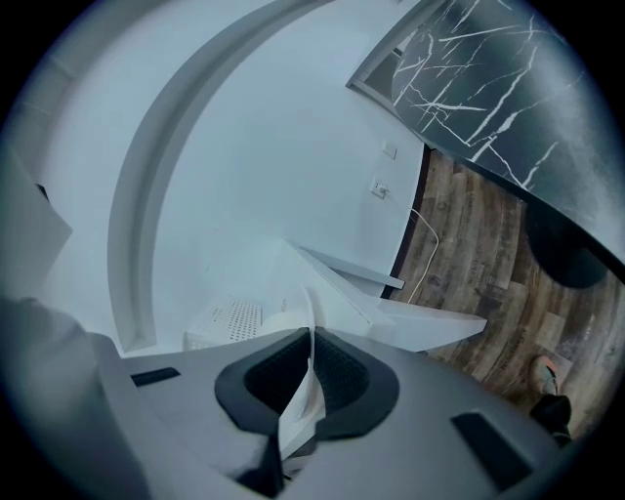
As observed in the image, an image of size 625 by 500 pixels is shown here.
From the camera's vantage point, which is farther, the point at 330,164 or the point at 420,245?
the point at 420,245

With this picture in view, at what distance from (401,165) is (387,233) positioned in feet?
1.460

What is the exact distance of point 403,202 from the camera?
0.801 metres

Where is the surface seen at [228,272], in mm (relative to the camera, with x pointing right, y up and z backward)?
(-377, -85, -603)

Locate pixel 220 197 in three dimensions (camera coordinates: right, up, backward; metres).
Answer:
(-0.386, 0.234, -0.537)

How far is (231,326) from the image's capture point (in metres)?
0.402

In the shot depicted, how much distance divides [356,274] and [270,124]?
839mm

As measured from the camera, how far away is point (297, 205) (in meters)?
0.636

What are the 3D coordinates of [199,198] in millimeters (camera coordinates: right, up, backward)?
(-474, 231, -511)

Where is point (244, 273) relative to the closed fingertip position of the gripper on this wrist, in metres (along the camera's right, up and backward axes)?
(-0.299, -0.037, -0.519)

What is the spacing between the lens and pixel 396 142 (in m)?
0.715

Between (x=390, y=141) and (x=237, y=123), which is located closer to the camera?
(x=237, y=123)

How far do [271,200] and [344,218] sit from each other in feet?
1.146

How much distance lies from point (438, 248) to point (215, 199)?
3.703 ft

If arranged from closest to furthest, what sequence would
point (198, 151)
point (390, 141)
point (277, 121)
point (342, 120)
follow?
point (198, 151)
point (277, 121)
point (342, 120)
point (390, 141)

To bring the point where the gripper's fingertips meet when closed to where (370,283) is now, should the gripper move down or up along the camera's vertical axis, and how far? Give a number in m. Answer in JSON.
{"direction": "down", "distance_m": 0.118}

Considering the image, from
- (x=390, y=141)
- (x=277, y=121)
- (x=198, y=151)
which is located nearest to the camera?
(x=198, y=151)

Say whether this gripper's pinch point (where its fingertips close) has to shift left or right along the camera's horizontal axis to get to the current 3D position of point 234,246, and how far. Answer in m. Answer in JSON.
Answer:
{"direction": "left", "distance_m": 0.328}

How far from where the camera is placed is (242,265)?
616 millimetres

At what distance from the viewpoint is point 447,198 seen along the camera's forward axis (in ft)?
2.209

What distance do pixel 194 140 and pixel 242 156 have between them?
0.245 metres

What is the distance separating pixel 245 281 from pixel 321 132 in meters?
0.791

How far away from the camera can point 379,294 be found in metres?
0.846

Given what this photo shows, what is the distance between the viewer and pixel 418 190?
0.815 metres

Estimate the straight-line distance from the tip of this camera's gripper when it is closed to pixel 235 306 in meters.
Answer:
0.552

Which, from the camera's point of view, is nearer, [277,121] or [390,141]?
[277,121]

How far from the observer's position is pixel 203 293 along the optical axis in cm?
58.3
